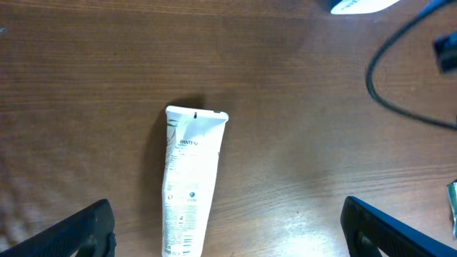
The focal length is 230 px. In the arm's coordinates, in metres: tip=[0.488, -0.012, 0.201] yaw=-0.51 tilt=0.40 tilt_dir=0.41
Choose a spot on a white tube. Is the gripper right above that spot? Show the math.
White tube: at (196, 125)
Spot straight below the gripper: (189, 137)
Offset right in the picture ~ 0.008 m
Offset up in the picture ~ 0.014 m
Picture right, in the arm's axes = (cos(yaw), sin(yaw)) = (cos(-0.51), sin(-0.51)) = (0.873, -0.488)
Picture up, in the arm's axes = (-sin(yaw), cos(yaw)) = (0.488, 0.873)
Move = offset right * picture right + offset up * picture up = 0.008 * (0.873, -0.488) + 0.014 * (0.488, 0.873) = (0.014, 0.008) m
New position = tip + move = (0.488, -0.012) + (0.014, 0.008) = (0.502, -0.004) m
Distance to move = sqrt(0.014**2 + 0.008**2) = 0.016 m
Lined up (within 0.02 m)? 0.016 < 0.02, so yes
